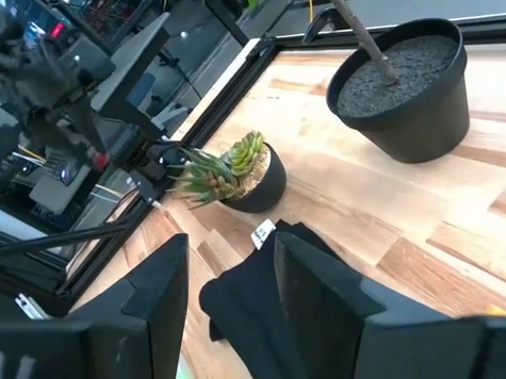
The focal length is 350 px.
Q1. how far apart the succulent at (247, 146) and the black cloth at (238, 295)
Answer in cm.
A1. about 18.9 cm

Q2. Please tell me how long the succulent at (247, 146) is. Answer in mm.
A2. about 65 mm

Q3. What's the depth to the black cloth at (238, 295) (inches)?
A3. about 15.7 in

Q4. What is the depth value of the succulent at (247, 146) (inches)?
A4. about 18.0 in

